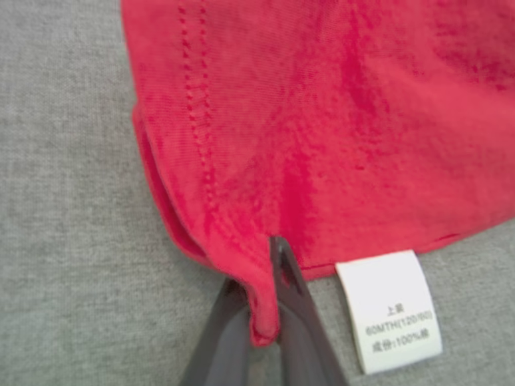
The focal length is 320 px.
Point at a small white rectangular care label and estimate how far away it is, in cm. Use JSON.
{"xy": [390, 311], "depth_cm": 9.4}
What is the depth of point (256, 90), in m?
0.088
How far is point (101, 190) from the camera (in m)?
0.088
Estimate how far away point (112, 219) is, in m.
0.085
